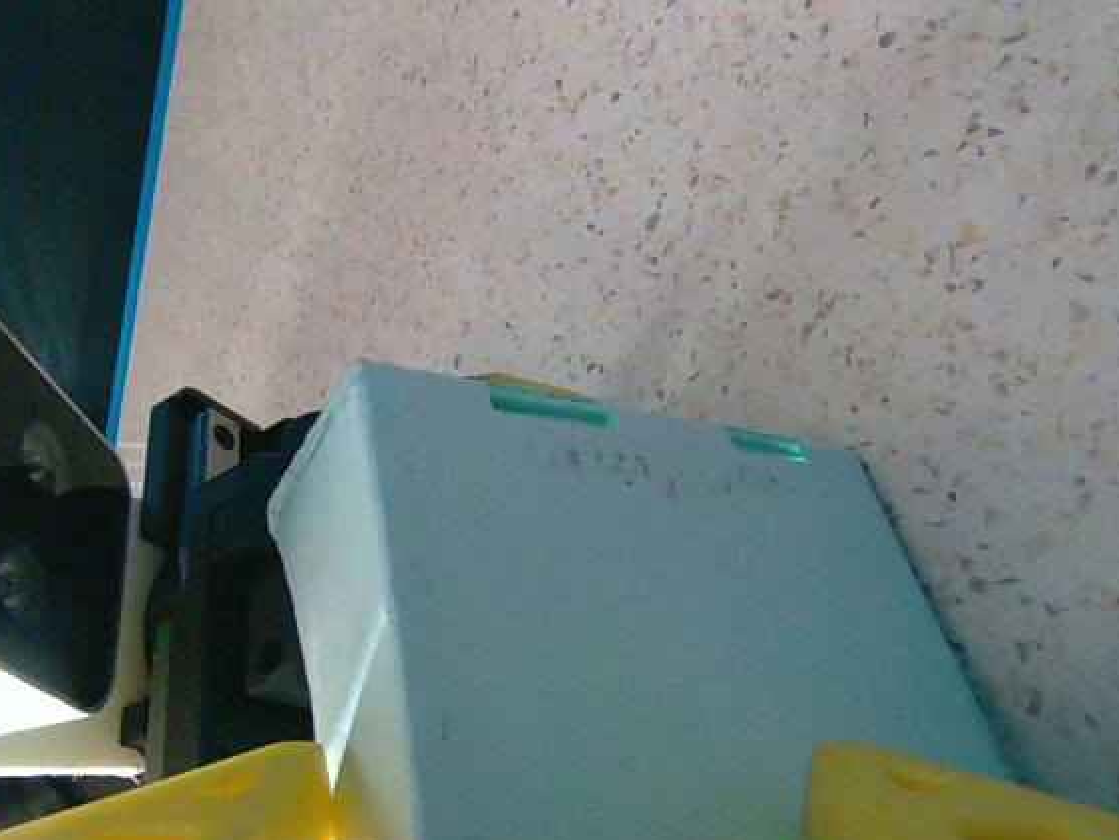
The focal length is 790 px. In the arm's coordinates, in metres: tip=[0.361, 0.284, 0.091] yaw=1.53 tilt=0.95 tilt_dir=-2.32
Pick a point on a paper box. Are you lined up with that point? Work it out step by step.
Paper box: pixel (655, 704)
Where the gripper would land if it went straight down: (569, 782)
Error right in the image ≈ 0.006 m
Error up in the image ≈ 0.009 m
Image right, in the arm's axes = (cos(yaw), sin(yaw)) = (cos(1.53), sin(1.53)) = (0.041, 0.999)
Image up, in the arm's axes = (-sin(yaw), cos(yaw)) = (-0.999, 0.041)
Move = error right * image right + error up * image up = 0.006 * (0.041, 0.999) + 0.009 * (-0.999, 0.041) = (-0.009, 0.006) m
Goal = tip + move = (0.361, 0.284) + (-0.009, 0.006) = (0.352, 0.290) m
Distance to move = sqrt((-0.009)^2 + 0.006^2) = 0.011 m
Lined up (within 0.02 m)? 0.011 < 0.02, so yes
